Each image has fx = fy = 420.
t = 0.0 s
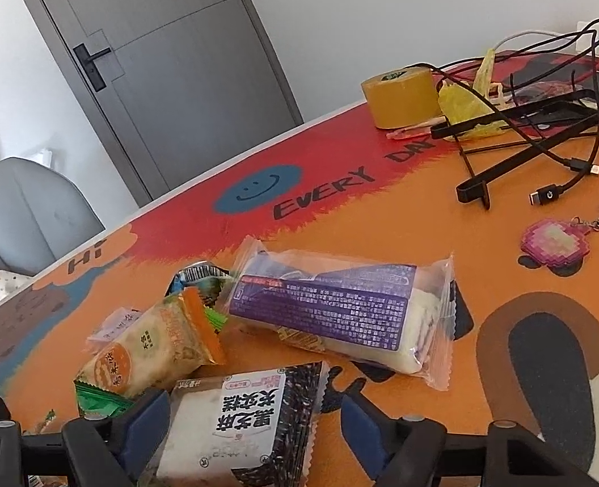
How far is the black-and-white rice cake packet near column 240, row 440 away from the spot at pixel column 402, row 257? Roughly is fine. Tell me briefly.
Around 15 centimetres, point to point.
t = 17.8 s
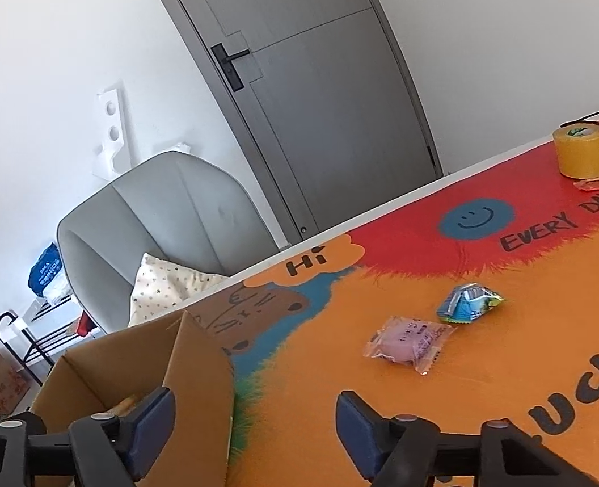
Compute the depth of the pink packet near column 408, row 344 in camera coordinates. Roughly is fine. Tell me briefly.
It's roughly 31 centimetres from the lens.
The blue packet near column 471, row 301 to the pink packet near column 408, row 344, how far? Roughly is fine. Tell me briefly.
Roughly 6 centimetres in a straight line.
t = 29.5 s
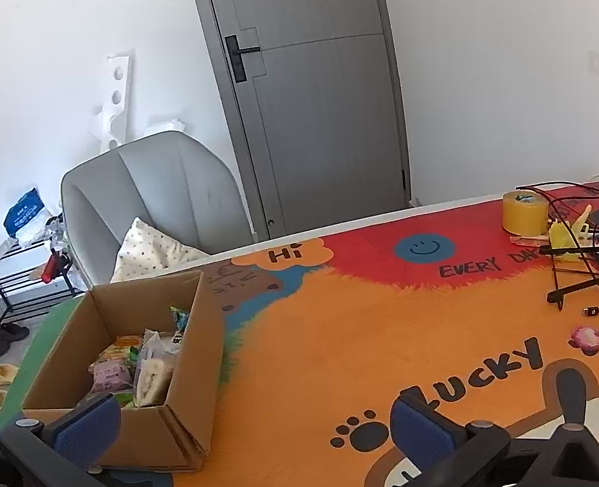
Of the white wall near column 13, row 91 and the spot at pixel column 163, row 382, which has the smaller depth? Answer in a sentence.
The spot at pixel column 163, row 382 is closer to the camera.
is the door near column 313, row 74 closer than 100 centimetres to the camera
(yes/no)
no
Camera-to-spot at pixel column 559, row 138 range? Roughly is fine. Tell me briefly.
About 95 centimetres.
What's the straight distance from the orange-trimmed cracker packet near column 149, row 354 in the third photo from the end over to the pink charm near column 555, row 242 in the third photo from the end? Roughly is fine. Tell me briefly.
It's about 23 centimetres.
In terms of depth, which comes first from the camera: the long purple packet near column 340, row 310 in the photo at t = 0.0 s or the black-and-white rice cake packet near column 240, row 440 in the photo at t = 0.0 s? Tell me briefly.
The black-and-white rice cake packet is in front.
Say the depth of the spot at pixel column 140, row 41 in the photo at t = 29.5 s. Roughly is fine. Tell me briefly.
Around 171 centimetres.
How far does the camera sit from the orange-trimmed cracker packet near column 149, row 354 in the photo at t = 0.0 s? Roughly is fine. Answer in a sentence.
The camera is 19 centimetres from the orange-trimmed cracker packet near column 149, row 354 in the photo at t = 0.0 s.
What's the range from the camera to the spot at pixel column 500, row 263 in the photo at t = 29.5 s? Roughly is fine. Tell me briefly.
Maybe 55 centimetres.
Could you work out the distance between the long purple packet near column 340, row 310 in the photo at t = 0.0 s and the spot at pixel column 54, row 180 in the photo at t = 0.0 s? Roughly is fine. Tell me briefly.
Best guess: 86 centimetres.
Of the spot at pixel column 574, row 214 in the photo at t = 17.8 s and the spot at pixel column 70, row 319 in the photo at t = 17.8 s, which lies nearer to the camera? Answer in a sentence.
The spot at pixel column 574, row 214 in the photo at t = 17.8 s sits closer.
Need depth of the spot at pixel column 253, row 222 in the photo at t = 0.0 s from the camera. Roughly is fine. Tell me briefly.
36 centimetres or so.
